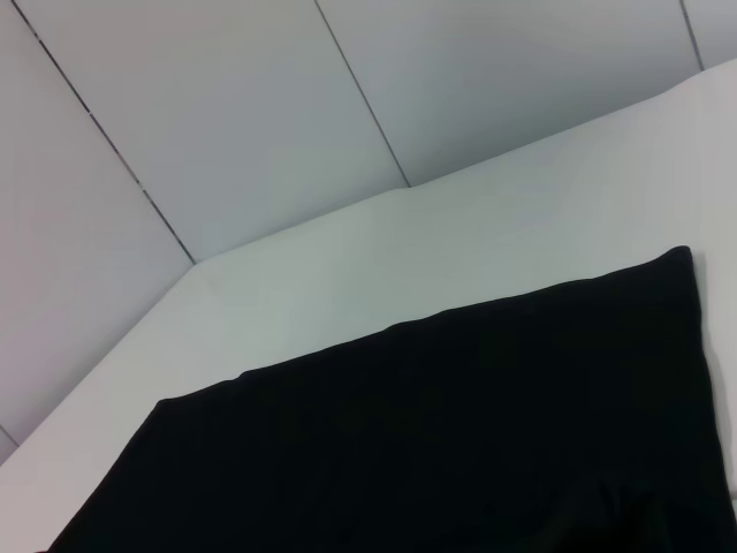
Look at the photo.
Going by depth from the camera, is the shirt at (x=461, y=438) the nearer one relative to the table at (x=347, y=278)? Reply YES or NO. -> YES.
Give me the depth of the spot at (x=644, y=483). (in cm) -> 34.8
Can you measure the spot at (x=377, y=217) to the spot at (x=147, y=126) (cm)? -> 37.4
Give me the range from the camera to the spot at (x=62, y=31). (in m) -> 0.961
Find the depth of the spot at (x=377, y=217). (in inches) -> 36.1
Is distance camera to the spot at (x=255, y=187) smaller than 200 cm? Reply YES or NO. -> YES.
